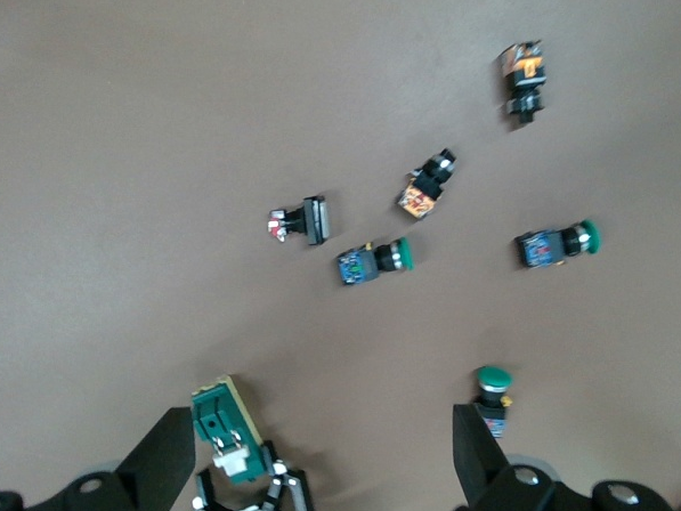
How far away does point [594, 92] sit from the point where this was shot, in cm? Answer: 45.6 cm
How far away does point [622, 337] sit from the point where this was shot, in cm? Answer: 50.5 cm
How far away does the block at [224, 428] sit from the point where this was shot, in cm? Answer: 49.3 cm
